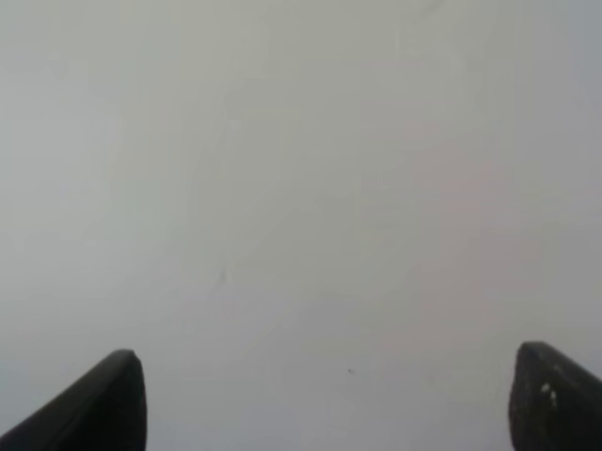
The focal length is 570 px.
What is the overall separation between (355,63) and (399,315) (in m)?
0.17

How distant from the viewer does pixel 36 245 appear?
1.218ft

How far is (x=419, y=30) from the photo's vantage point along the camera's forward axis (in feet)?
1.32

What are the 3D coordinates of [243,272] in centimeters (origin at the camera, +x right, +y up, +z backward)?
(-4.2, -2.8, -37.6)

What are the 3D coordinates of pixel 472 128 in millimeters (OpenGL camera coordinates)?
(115, 70, -395)

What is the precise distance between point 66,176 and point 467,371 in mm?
292

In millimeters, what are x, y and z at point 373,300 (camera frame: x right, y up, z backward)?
(45, -47, -378)

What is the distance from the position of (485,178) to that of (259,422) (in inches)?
8.69

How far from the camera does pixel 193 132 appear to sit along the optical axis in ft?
1.26

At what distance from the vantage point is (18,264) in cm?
36.9

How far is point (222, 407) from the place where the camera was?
366mm

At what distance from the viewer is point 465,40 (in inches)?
15.84

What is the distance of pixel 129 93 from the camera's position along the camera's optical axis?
386mm

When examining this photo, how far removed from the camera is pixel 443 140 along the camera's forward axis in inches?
15.47

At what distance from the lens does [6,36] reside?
15.20 inches

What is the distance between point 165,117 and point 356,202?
141 mm

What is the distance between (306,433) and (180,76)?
0.821ft

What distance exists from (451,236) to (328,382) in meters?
0.13
